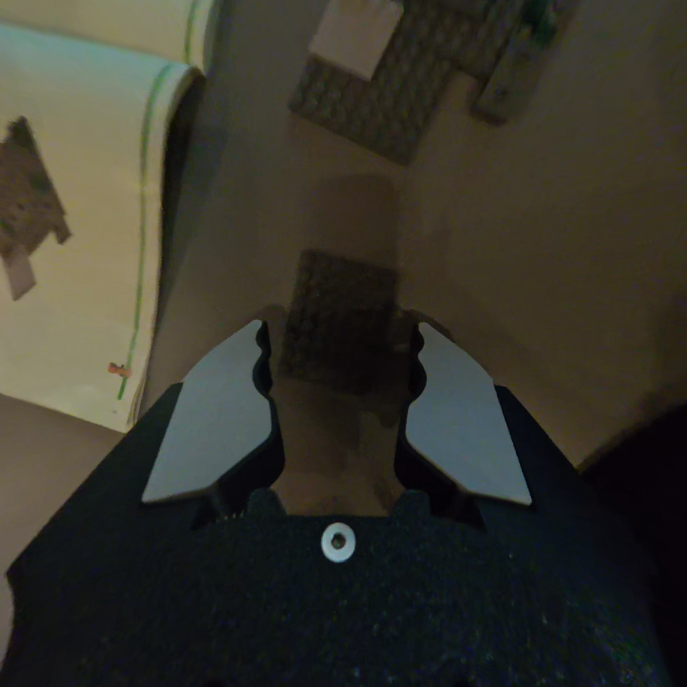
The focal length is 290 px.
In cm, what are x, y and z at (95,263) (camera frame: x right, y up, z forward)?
(-12.9, 4.2, 15.0)

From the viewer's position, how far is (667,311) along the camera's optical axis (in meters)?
0.136

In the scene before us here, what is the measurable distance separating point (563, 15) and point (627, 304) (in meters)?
0.134

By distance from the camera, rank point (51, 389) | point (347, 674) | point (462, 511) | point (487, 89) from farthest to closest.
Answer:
1. point (51, 389)
2. point (487, 89)
3. point (462, 511)
4. point (347, 674)

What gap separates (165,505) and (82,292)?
0.506ft

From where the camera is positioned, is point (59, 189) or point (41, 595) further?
point (59, 189)

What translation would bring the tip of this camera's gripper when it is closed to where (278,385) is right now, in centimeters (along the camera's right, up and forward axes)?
(-3.4, -3.2, 1.1)

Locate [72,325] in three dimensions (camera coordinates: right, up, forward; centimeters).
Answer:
(-14.8, 1.0, 15.8)

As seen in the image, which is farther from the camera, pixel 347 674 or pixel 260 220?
pixel 260 220

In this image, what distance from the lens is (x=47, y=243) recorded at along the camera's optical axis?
0.150m

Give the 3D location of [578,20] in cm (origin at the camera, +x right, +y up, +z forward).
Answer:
(10.5, 14.5, 12.9)

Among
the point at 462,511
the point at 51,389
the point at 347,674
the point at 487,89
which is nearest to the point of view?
the point at 347,674

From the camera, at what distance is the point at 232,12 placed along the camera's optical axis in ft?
0.463

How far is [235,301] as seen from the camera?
0.153 metres

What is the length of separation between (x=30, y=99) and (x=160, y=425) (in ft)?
0.565

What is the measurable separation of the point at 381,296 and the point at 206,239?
0.317 ft

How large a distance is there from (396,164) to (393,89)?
0.034 metres

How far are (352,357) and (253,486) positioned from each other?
0.293 feet

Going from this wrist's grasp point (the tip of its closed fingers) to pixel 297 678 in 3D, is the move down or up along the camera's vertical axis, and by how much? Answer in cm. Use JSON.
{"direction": "down", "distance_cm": 5.1}

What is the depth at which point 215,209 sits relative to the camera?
0.491ft

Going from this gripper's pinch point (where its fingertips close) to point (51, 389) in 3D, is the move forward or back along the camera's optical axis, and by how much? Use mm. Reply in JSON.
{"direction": "forward", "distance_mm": 19}

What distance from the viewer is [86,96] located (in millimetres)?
130

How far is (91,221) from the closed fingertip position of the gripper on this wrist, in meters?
0.135

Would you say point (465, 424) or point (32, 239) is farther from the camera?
point (32, 239)

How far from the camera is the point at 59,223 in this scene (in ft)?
0.481

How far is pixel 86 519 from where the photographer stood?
5.5cm

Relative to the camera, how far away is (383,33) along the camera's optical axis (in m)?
0.134
